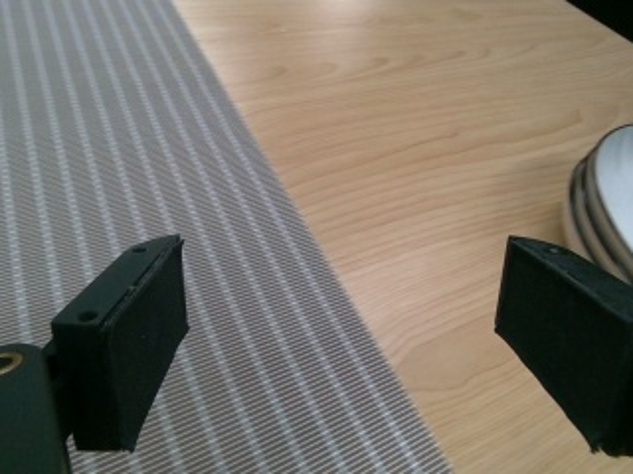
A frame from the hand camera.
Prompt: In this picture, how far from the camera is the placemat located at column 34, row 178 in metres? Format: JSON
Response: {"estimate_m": 0.201}

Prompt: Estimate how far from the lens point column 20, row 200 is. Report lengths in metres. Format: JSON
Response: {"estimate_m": 0.192}

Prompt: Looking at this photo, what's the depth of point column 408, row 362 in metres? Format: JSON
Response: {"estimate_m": 0.184}

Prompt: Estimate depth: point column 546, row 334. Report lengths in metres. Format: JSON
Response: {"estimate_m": 0.083}

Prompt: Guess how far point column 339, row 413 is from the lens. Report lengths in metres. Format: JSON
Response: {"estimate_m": 0.163}

